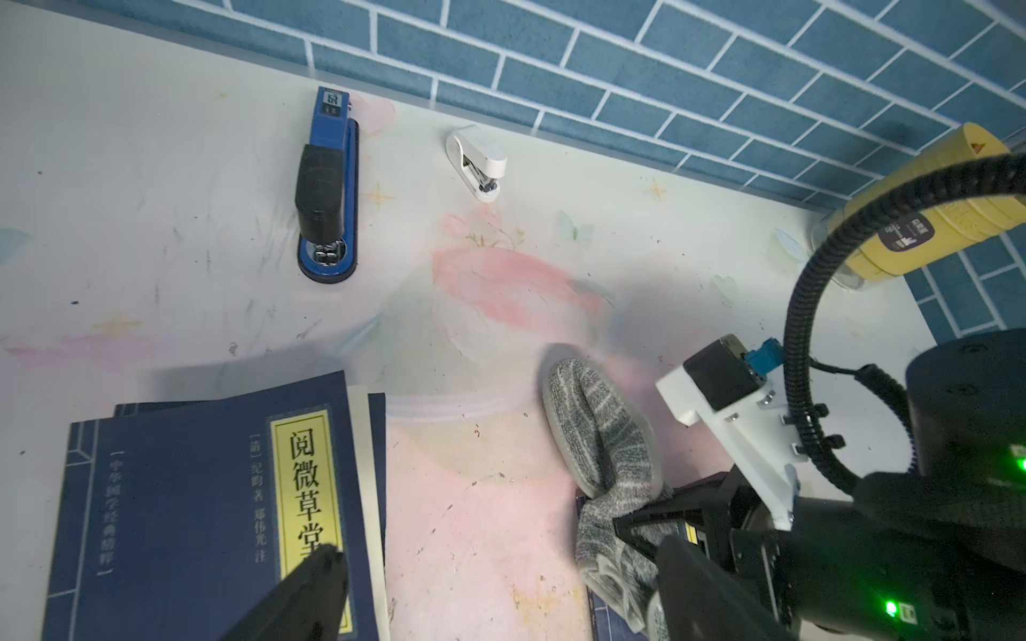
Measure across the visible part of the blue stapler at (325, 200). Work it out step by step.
Real size: about 14.9 cm
Edge pixels: (324, 282), (328, 88)
Size in pixels = sqrt((328 - 324)^2 + (282 - 88)^2) = 194 px
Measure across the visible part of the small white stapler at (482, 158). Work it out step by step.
Real size: about 4.5 cm
Edge pixels: (460, 175), (498, 147)
Size in pixels = sqrt((498 - 460)^2 + (175 - 147)^2) = 47 px
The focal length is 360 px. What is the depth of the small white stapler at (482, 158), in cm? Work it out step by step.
Depth = focal length * real size / size in pixels = 360 * 4.5 / 47 = 34.5 cm
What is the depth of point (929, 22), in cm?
35.3
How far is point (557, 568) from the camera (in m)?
0.253
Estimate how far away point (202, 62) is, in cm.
30.5
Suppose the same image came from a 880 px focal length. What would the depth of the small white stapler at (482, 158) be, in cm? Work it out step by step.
Depth = focal length * real size / size in pixels = 880 * 4.5 / 47 = 84.3 cm
